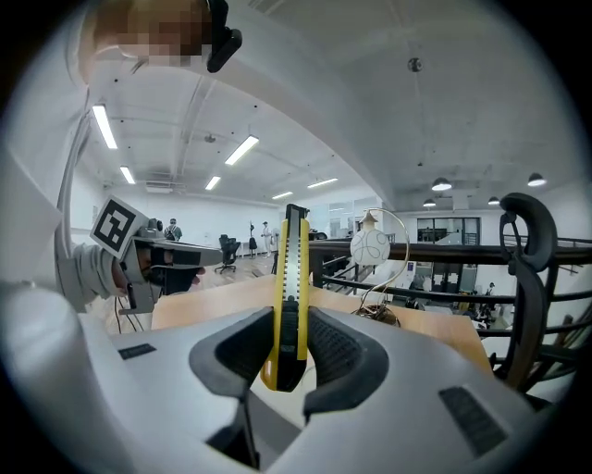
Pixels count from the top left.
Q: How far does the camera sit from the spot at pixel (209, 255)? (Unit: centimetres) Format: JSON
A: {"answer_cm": 19.3}
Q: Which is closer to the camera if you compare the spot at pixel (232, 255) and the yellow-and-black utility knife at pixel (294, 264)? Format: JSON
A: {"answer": "yellow-and-black utility knife at pixel (294, 264)"}
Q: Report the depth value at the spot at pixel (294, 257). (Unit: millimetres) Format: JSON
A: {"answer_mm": 116}
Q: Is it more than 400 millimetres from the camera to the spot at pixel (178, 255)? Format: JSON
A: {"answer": false}
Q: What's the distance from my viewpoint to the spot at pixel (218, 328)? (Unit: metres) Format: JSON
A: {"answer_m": 0.064}
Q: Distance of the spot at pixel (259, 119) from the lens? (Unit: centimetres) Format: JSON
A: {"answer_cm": 237.9}
